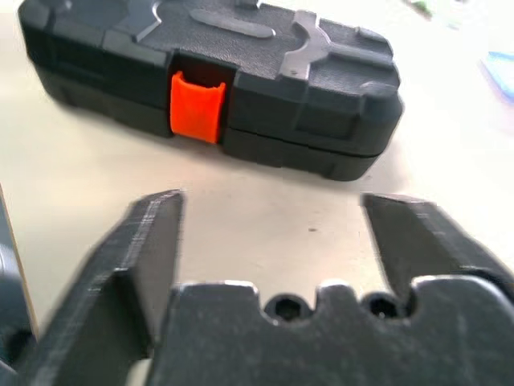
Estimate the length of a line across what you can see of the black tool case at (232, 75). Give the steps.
True size ≈ 22.2 cm
Endpoints: (21, 28), (401, 113)
Size in the image = √((401 − 21)² + (113 − 28)²) = 389 px
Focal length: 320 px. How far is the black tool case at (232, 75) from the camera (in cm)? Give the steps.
Distance from the camera = focal length × true size ÷ size in the image = 320 × 22.2 ÷ 389 = 18.3 cm
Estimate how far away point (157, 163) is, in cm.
18.9
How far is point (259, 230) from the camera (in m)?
0.163
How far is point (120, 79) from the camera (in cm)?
18.1
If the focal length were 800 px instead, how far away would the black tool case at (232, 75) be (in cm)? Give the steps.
Distance from the camera = focal length × true size ÷ size in the image = 800 × 22.2 ÷ 389 = 45.7 cm
